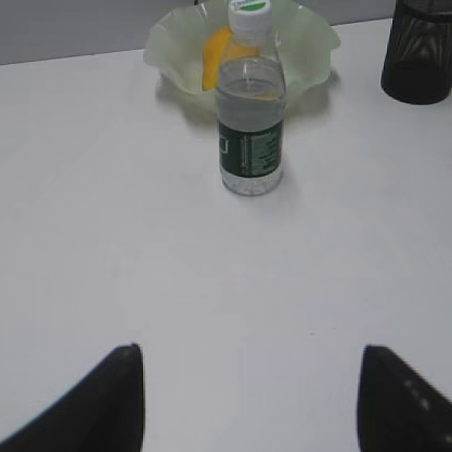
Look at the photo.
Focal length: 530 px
fingertip-to-bottle at (250, 92) distance:
338 mm
